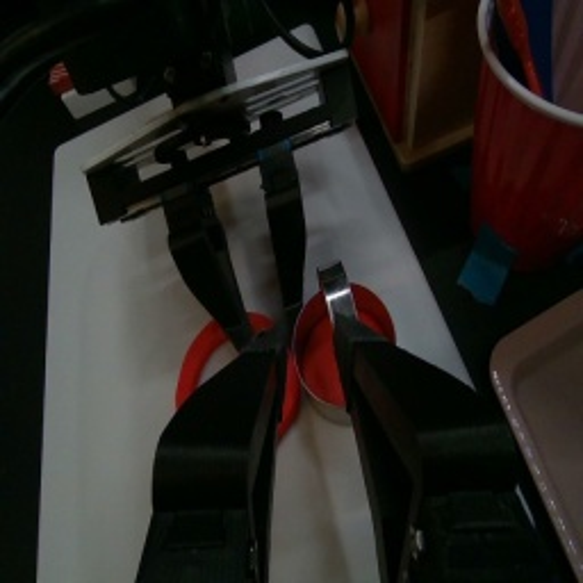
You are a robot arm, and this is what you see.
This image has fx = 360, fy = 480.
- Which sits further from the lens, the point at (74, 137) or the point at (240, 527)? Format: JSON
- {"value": "point at (74, 137)"}
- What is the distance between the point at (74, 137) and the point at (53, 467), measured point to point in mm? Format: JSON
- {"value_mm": 244}
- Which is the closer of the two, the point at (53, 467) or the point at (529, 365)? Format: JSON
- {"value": "point at (529, 365)"}
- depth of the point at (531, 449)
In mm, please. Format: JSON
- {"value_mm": 179}
